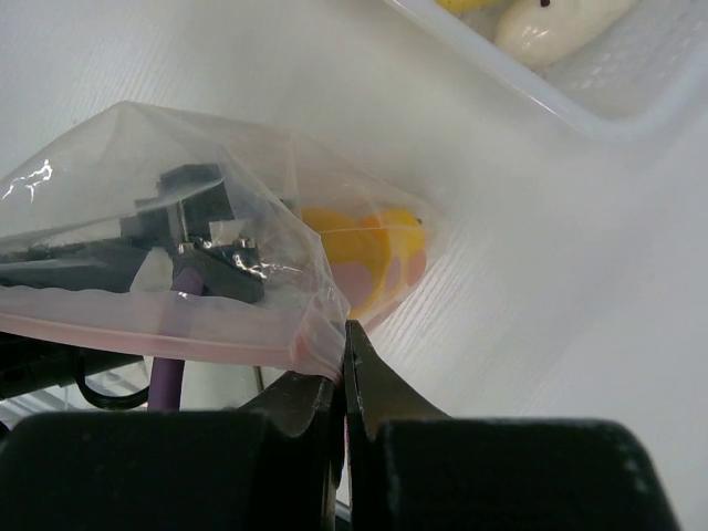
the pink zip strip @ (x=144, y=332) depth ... 112 mm.
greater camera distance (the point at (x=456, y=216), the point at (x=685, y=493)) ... The point at (x=685, y=493).
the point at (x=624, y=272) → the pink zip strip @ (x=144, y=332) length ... 372 mm.
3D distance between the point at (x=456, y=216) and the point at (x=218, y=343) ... 268 mm.
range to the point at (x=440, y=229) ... 347 mm.
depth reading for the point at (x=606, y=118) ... 237 mm.
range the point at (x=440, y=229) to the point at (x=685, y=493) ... 345 mm.
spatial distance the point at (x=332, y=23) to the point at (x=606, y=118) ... 200 mm.
